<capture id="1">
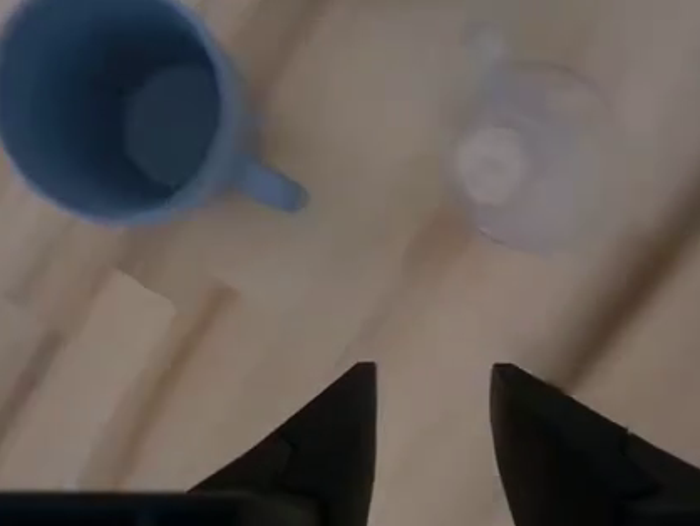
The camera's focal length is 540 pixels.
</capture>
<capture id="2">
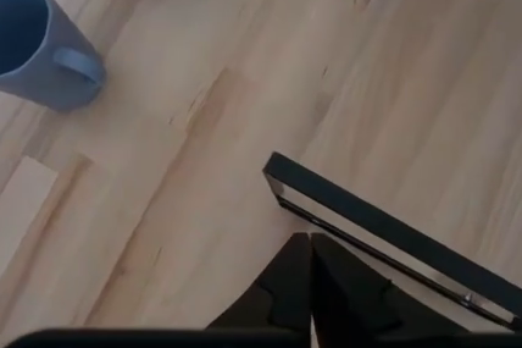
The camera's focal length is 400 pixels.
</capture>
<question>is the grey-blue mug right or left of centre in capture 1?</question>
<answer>Left.</answer>
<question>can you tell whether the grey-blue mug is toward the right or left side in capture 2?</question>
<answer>Left.</answer>
